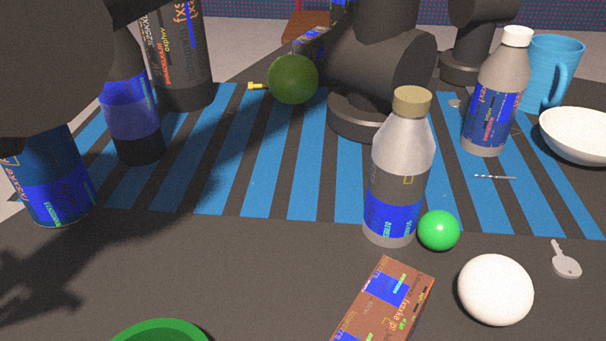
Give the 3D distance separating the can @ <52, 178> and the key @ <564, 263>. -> 0.494 m
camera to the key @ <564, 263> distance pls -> 0.385 m
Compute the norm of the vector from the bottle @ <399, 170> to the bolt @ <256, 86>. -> 0.378 m
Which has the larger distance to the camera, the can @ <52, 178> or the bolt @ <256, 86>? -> the bolt
